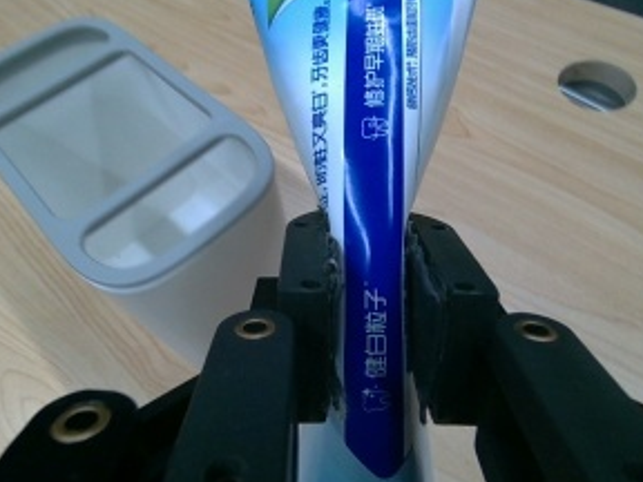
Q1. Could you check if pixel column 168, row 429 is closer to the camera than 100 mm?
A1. yes

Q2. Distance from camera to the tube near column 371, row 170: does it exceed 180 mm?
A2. no

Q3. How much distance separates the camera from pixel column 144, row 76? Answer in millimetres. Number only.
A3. 208

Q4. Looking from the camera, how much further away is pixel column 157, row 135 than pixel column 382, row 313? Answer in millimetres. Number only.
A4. 101

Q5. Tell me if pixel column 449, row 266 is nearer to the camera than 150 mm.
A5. yes

